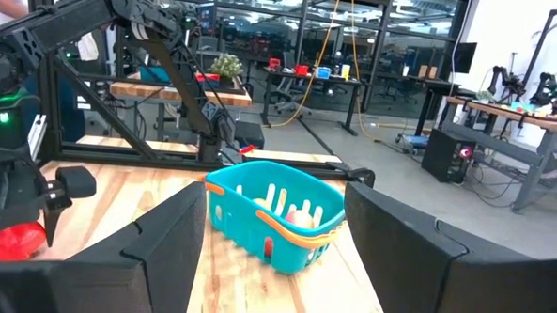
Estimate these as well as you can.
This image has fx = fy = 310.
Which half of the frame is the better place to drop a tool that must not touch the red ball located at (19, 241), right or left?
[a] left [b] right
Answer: [b] right
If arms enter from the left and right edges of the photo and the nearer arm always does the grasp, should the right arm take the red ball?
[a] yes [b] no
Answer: [b] no
